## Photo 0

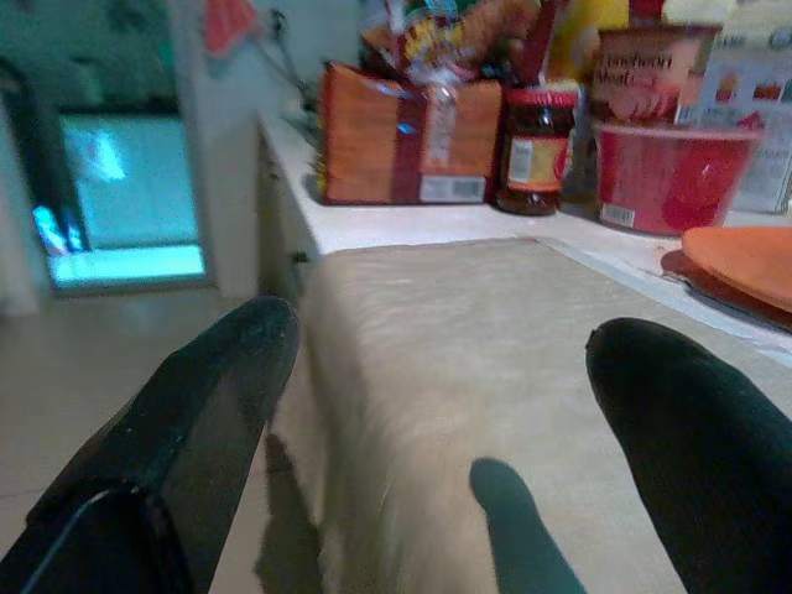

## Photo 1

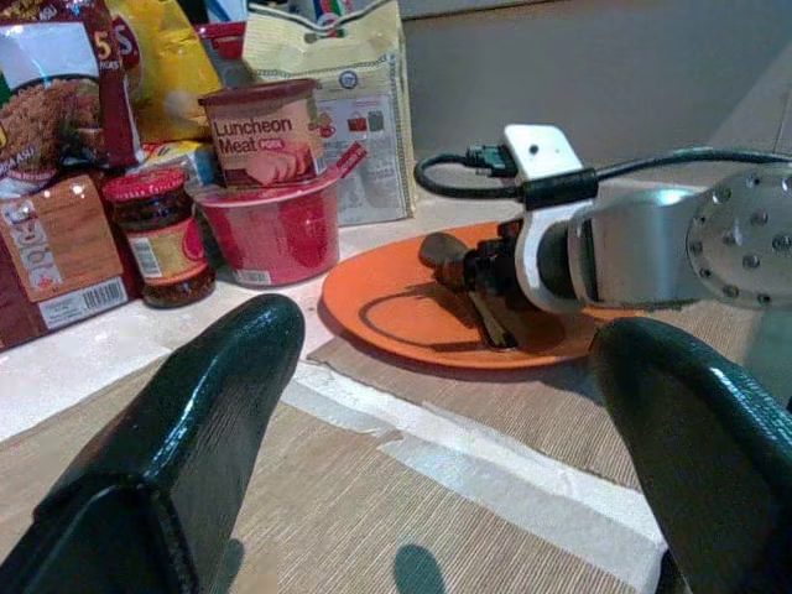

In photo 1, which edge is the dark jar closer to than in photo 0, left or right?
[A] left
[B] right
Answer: A
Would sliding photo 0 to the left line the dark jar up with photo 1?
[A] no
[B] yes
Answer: B
